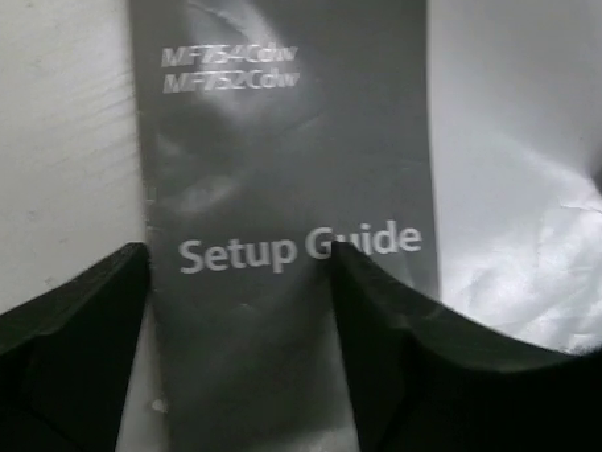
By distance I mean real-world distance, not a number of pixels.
The distance separating pixel 189,187 and pixel 77,62 is roughly 49 millimetres.
In camera coordinates, pixel 297,11 has a depth of 158 millimetres.
The photo places pixel 569,147 at a depth of 182 millimetres.
